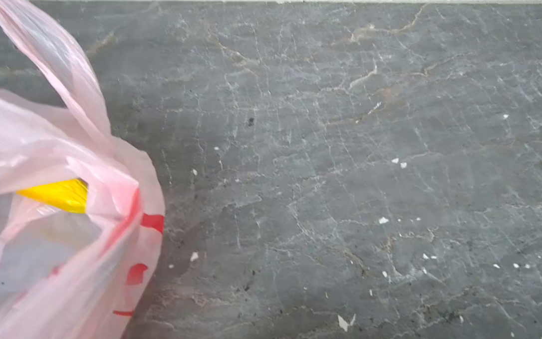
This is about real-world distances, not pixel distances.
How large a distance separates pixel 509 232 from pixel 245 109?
0.235 metres

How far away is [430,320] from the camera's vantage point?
193 mm

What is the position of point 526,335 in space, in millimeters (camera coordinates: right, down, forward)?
(158, 96, 179)

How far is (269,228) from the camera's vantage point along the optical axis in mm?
246

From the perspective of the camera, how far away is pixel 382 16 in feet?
1.224

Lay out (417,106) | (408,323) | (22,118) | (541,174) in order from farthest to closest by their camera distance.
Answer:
(417,106) > (541,174) > (408,323) > (22,118)

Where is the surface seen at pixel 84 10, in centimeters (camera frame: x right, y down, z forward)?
(-20.5, -16.4, 43.2)

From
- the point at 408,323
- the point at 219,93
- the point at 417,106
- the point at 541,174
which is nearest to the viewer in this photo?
the point at 408,323

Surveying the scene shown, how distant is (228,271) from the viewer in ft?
0.760

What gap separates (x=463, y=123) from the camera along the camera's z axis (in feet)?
0.913

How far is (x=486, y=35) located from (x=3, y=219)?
18.18 inches

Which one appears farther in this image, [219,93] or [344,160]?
[219,93]

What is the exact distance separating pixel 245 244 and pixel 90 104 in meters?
0.123

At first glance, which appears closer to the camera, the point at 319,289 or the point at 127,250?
the point at 127,250

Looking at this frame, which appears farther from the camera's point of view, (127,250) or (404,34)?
(404,34)

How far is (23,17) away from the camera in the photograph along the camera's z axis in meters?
0.222

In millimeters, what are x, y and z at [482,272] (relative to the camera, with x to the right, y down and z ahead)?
(144, 65, 205)

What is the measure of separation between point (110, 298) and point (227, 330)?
0.081 m

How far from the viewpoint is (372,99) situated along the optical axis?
12.04 inches

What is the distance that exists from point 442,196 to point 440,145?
4.8 cm

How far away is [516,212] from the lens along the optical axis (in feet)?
0.740

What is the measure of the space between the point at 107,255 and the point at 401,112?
248mm

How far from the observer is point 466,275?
205 mm
